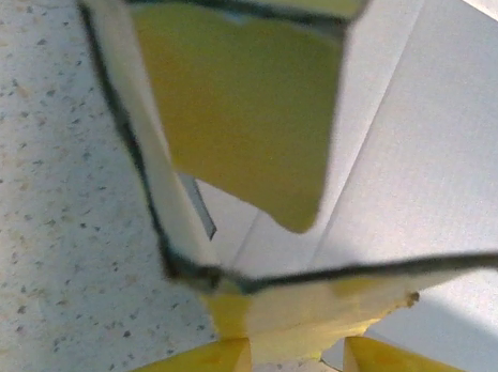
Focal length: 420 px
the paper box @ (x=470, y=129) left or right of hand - Right
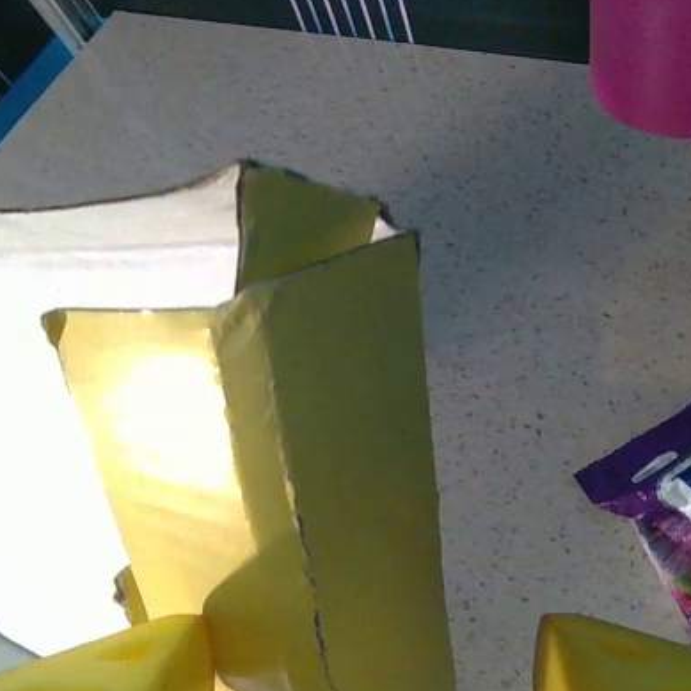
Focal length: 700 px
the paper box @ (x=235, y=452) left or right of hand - Left
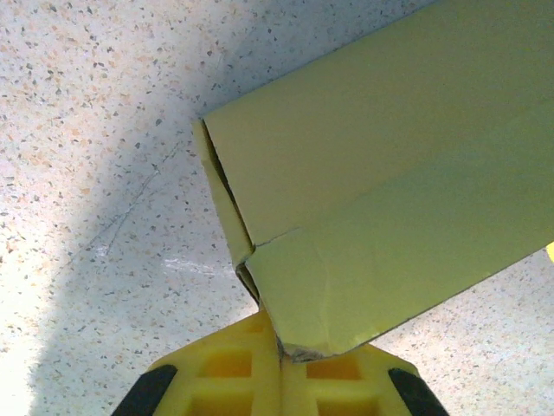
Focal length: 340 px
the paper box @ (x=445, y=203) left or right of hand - Right
